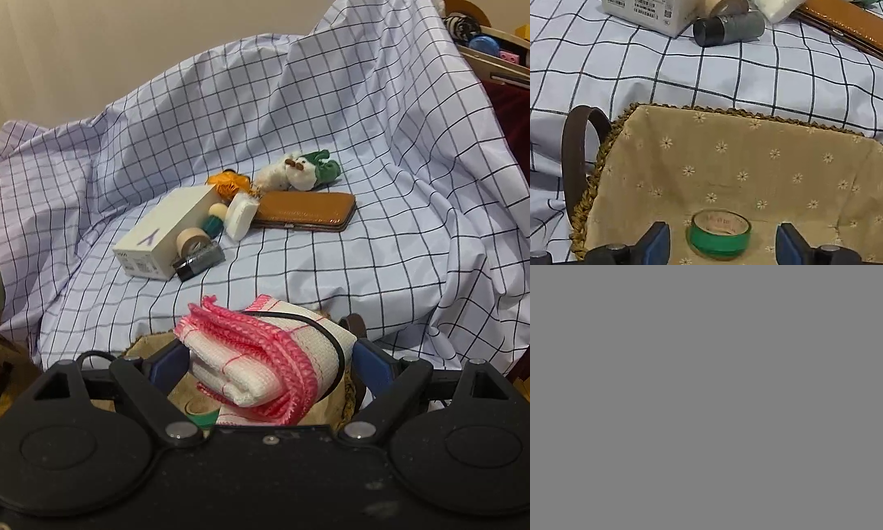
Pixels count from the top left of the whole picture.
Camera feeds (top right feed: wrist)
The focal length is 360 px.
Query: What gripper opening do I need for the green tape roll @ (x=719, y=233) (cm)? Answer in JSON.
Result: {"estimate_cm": 4.9}
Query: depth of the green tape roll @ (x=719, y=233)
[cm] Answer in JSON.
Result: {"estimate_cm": 26.7}
